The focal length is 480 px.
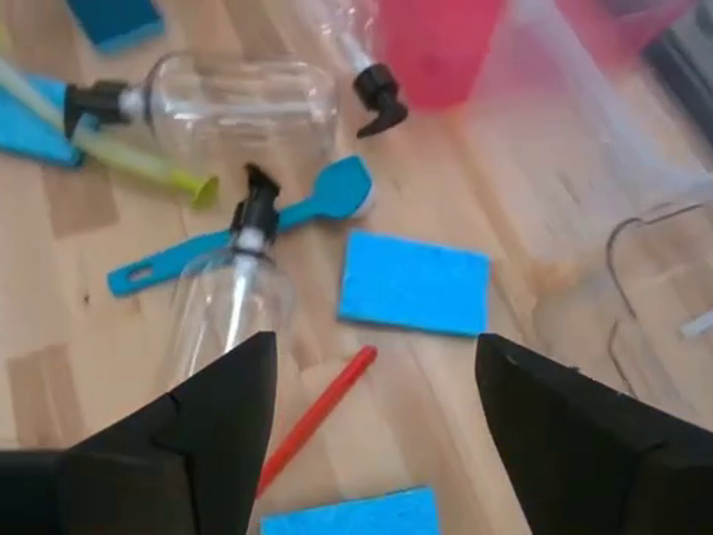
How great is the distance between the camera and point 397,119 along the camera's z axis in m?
0.40

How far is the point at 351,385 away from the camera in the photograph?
1.145ft

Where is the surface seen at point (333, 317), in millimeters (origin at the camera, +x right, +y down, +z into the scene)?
(-18, 38, 372)

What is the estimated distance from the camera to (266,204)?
14.03 inches

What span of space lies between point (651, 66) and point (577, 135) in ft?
0.38

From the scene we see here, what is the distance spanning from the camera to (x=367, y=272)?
36.8 cm

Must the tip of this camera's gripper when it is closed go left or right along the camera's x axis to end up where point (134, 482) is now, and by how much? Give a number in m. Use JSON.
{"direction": "left", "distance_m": 0.026}

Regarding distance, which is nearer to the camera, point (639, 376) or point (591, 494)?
point (591, 494)

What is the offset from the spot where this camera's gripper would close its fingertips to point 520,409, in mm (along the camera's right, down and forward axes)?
(24, 7, -22)

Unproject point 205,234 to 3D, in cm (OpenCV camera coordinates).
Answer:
(-11.9, -2.6, 37.5)

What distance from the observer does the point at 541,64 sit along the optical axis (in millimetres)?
434

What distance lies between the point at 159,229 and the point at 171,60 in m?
0.14

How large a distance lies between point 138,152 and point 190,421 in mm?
355

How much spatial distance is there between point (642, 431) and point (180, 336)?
1.103ft

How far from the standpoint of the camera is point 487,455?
34.0cm

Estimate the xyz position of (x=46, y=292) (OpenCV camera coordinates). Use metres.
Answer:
(-0.243, 0.019, 0.363)

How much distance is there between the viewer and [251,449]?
8.4cm

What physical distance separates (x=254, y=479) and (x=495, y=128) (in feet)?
1.30

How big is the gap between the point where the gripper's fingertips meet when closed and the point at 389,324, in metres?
0.25

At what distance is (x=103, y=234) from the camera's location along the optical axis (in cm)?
38.2

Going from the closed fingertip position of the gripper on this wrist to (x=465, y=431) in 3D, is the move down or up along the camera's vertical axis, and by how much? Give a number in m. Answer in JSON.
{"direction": "down", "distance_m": 0.098}

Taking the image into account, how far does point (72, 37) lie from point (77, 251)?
196 millimetres

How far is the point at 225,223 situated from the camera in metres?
0.38

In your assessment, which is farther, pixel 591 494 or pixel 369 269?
pixel 369 269

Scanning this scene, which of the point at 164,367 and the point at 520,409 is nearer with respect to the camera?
the point at 520,409
